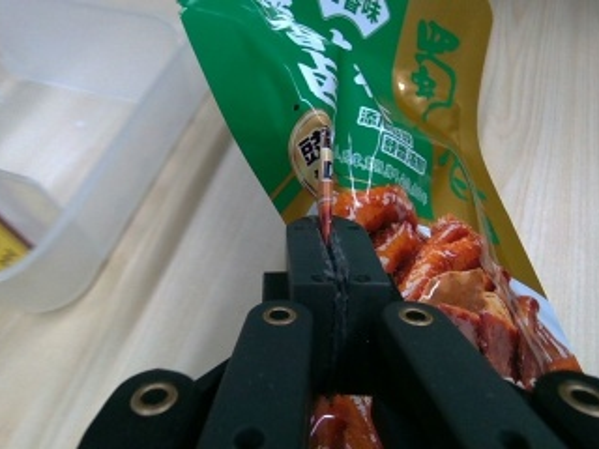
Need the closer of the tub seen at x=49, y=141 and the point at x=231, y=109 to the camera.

The point at x=231, y=109.

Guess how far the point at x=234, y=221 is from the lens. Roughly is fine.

20 centimetres.

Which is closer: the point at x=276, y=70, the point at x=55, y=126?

The point at x=276, y=70.

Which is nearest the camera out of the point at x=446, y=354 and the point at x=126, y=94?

The point at x=446, y=354.

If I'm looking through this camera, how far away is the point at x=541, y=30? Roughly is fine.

29 centimetres.

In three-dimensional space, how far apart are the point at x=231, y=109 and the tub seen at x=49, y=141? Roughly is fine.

17 centimetres.

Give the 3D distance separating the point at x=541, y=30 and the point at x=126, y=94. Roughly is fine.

29 centimetres.

